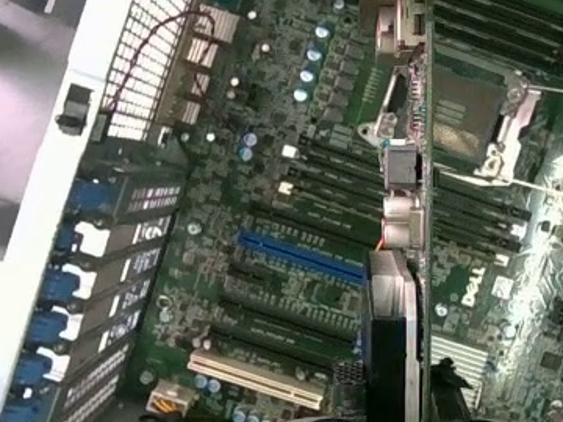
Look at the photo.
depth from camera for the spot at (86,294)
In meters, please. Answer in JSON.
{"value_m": 0.300}

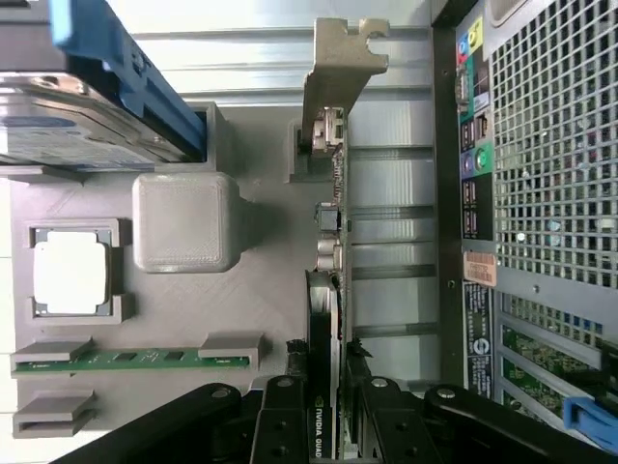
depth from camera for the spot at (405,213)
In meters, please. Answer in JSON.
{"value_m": 0.257}

